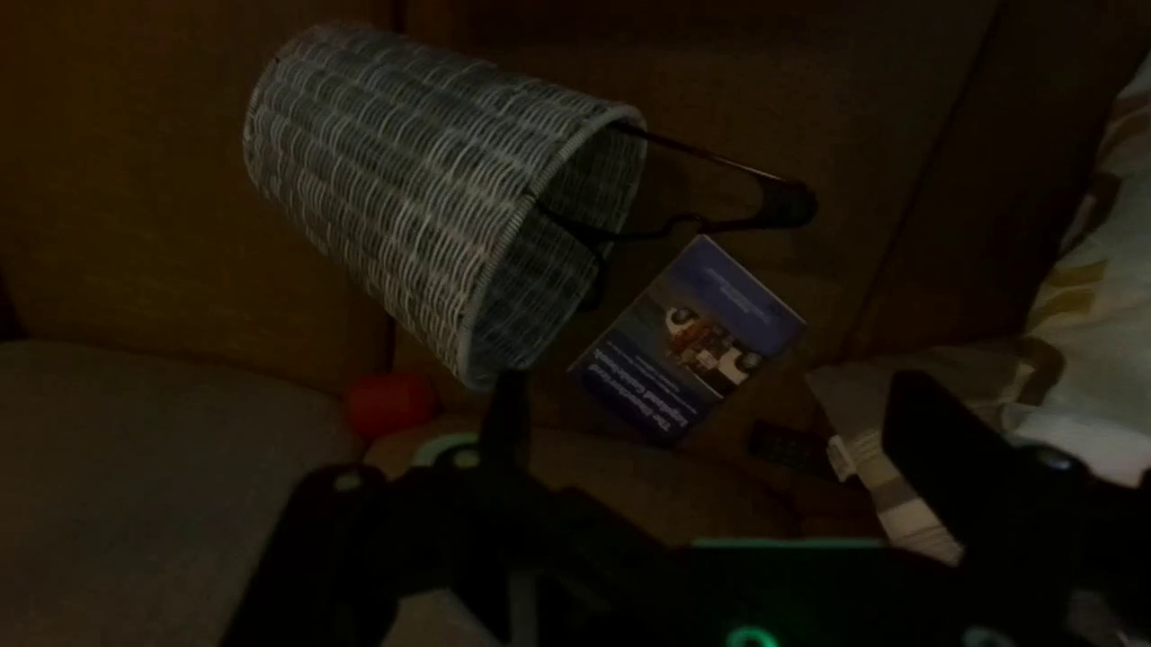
Tell me the width of the tapered grey-white wicker basket in the real world. Use m. Answer in JSON.
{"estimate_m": 0.233}
What is the true length of the tapered grey-white wicker basket, not its size in pixels (m)? Answer in JSON.
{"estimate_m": 0.345}
the thin black looped handle vs the tapered grey-white wicker basket, which is further away
Answer in JSON.
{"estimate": "thin black looped handle"}
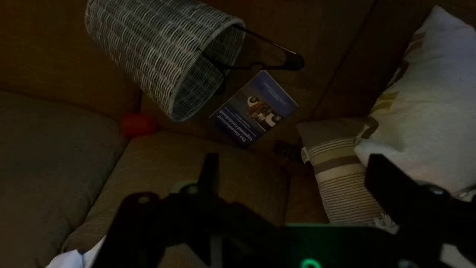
Tell me the width of the Legoland guidebook in the real world. Use m. Answer in JSON.
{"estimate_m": 0.156}
What is the true length of the Legoland guidebook, not its size in pixels (m)? Answer in JSON.
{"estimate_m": 0.230}
the striped pillow at column 342, row 179 vs the wicker basket, which is further away
Answer in JSON.
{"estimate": "striped pillow"}
